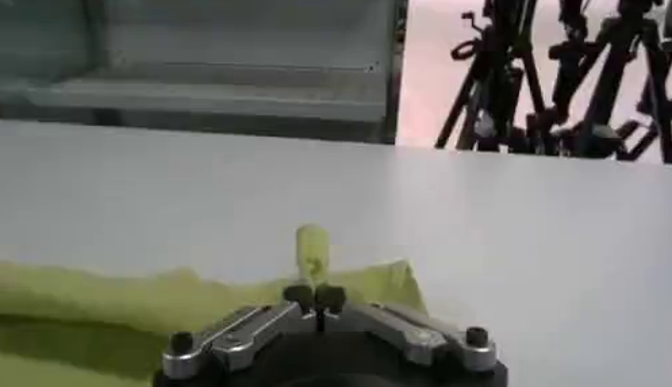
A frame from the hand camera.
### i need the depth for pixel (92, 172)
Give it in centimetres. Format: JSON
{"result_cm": 46.3}

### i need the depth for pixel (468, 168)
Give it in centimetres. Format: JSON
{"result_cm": 50.1}

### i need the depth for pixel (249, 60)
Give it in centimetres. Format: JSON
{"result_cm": 134.0}

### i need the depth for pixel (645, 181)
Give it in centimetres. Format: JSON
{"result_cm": 48.3}

